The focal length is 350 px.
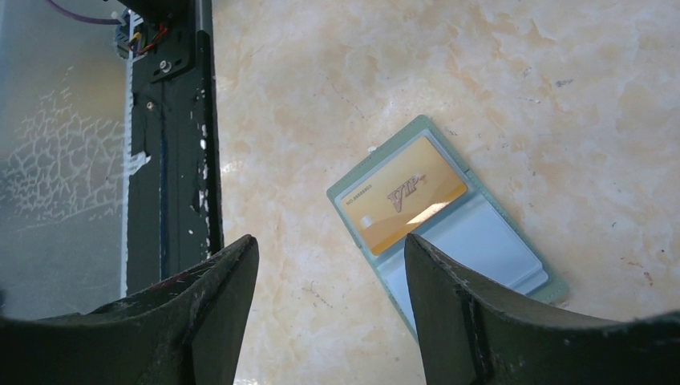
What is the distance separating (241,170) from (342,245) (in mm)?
134

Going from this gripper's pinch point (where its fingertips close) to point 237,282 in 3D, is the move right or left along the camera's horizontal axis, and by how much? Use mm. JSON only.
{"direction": "left", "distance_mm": 31}

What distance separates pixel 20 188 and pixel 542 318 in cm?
66.5

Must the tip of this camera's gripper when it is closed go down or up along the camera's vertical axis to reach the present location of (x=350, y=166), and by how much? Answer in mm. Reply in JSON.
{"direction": "up", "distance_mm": 45}

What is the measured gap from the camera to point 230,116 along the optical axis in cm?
36.7

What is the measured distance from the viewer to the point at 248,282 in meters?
0.132

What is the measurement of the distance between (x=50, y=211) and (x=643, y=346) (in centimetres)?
59.7

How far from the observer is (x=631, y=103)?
0.733 ft

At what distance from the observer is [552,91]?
0.244 metres

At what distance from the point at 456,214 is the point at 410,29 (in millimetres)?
167

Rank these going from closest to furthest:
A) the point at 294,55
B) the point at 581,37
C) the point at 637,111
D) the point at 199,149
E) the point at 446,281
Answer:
1. the point at 446,281
2. the point at 637,111
3. the point at 581,37
4. the point at 294,55
5. the point at 199,149

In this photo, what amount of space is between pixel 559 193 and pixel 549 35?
0.118 metres

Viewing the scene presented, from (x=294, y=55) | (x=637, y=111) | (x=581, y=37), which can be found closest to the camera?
(x=637, y=111)

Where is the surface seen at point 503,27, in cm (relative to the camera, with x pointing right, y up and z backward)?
(12.6, 13.0, -26.7)

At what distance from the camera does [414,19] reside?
299 mm

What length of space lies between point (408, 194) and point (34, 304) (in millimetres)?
494

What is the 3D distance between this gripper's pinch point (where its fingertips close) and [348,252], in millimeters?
140

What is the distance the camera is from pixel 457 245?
0.242 metres

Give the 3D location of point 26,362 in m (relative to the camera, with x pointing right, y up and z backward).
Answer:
(-0.038, -0.020, -0.042)

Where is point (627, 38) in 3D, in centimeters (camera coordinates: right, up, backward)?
(19.4, 10.5, -23.1)

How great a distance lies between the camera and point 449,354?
9.2 cm

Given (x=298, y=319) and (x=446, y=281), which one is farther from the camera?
(x=298, y=319)

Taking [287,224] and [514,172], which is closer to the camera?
[514,172]

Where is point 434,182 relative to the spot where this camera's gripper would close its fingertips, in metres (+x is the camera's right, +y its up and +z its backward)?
(0.073, 0.030, -0.107)

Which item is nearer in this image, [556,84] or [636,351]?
[636,351]

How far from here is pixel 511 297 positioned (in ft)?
0.273

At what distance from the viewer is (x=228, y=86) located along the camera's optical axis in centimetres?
37.7
